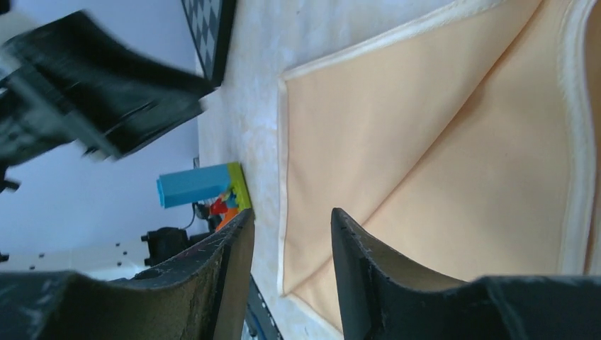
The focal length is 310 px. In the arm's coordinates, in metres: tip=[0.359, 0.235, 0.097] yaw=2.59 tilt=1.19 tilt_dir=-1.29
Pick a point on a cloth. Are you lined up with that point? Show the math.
Cloth: at (436, 120)
Spot straight below the gripper: (406, 194)
Error right in the image ≈ 0.019 m
Error up in the image ≈ 0.045 m
Image right, in the arm's axes = (cos(yaw), sin(yaw)) = (cos(2.59), sin(2.59)) = (-0.852, 0.524)
Image up, in the arm's axes = (-sin(yaw), cos(yaw)) = (-0.524, -0.852)
Move = error right * image right + error up * image up = 0.019 * (-0.852, 0.524) + 0.045 * (-0.524, -0.852) = (-0.040, -0.028) m
Target = tip + move = (0.359, 0.235) + (-0.040, -0.028) = (0.319, 0.207) m
Length of the move = sqrt((-0.040)^2 + (-0.028)^2) = 0.049 m
Lined up (within 0.02 m)? 0.049 >= 0.02, so no
